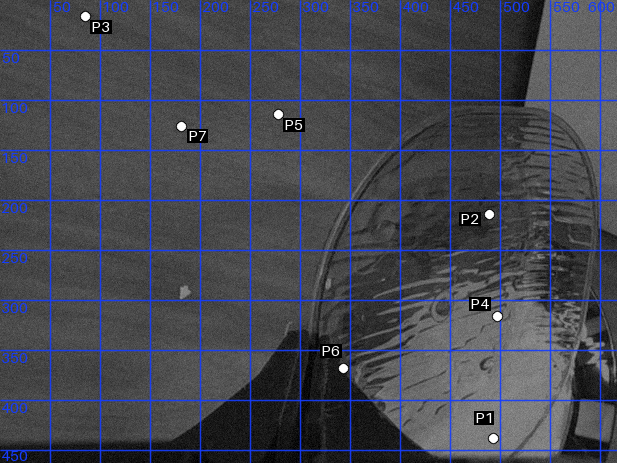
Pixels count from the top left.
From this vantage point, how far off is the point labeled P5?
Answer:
About 29 cm.
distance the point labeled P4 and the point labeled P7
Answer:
Close to 18 cm.
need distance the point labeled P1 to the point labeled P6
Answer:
Around 11 cm.
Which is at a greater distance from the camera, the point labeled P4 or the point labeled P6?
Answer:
That would be the point labeled P4.
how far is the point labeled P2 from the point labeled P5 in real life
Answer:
That's roughly 15 cm.
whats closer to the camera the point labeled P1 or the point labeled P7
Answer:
The point labeled P1 is the nearer one.
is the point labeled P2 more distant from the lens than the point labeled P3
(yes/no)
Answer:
No.
